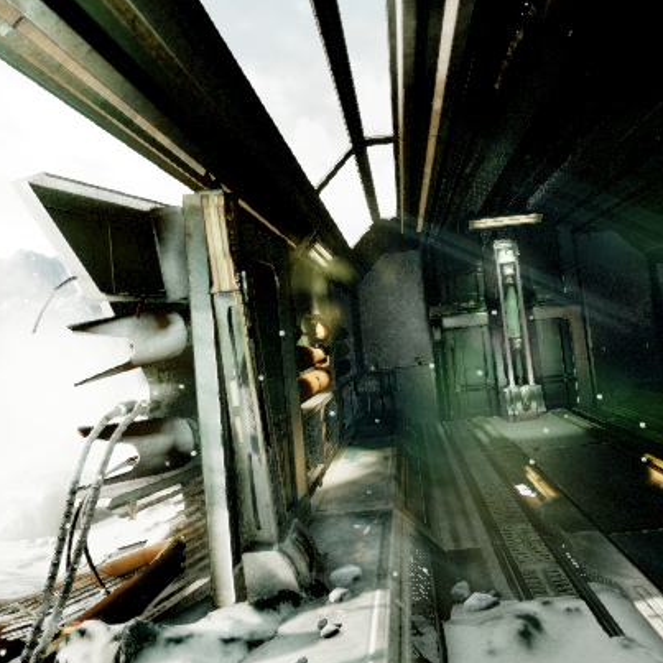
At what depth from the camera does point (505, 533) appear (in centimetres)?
526

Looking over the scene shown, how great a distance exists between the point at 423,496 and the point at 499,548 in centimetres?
159

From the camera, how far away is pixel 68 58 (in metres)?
2.00

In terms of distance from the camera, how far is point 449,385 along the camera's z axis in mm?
12041

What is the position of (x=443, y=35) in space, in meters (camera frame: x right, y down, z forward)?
(0.76, -1.99, 3.33)

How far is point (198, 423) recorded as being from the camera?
3956 millimetres

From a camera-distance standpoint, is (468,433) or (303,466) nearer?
(303,466)

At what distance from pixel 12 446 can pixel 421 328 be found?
35.1 feet

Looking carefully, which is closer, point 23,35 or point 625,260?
point 23,35

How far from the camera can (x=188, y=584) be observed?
379cm

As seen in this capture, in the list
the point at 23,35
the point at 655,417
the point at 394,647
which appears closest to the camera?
the point at 23,35

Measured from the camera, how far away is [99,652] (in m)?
3.04

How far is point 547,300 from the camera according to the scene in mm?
11695

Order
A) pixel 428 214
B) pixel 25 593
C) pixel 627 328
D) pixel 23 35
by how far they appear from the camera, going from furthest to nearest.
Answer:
pixel 627 328, pixel 428 214, pixel 25 593, pixel 23 35

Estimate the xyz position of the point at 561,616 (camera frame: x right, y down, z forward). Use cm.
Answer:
(160, 195, 357)

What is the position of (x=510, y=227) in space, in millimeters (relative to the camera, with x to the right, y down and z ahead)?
(4108, -2368, 11393)

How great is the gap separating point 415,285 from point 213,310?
9.07 m

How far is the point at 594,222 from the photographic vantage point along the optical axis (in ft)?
34.1

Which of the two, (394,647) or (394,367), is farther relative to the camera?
(394,367)

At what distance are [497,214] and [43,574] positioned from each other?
9849 millimetres

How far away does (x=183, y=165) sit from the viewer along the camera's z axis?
121 inches

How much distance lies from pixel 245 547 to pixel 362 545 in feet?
3.69

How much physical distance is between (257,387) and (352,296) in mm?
8906
